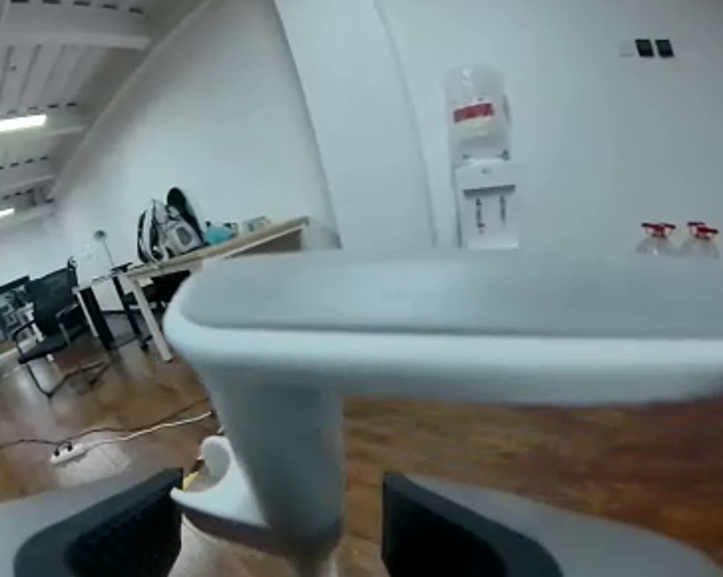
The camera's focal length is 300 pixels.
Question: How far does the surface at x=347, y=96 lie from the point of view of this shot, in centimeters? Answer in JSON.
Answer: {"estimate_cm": 155.0}

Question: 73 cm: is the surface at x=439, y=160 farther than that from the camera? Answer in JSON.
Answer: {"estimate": true}

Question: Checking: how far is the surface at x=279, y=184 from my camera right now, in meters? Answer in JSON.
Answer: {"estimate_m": 2.110}

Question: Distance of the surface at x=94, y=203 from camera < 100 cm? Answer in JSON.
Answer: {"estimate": false}

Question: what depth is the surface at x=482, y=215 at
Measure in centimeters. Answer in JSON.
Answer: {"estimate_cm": 150.3}

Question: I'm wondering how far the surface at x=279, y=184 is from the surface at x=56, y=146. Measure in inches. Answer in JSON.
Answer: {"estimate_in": 166.1}

